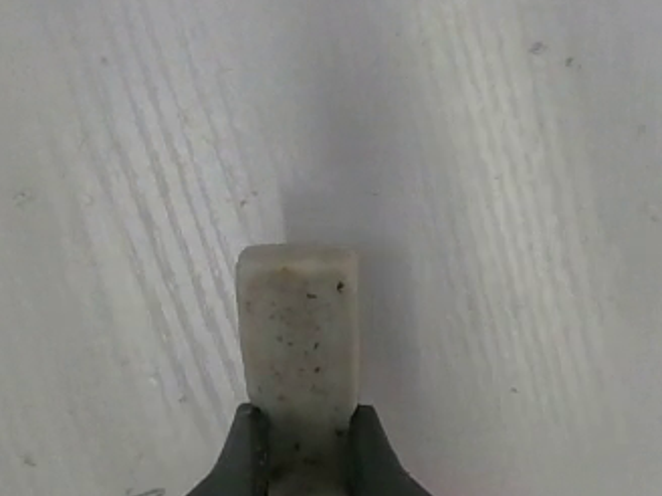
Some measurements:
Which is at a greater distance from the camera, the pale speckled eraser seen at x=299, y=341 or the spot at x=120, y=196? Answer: Looks like the spot at x=120, y=196.
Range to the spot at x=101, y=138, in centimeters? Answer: Roughly 15.3cm from the viewpoint.
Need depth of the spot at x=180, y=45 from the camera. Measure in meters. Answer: It's roughly 0.148m from the lens.
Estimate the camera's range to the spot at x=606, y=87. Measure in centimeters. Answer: Somewhere near 14.8cm.
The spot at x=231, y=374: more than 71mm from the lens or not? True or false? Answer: True.
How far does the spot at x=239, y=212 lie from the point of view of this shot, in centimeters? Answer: I'd say 15.6cm.
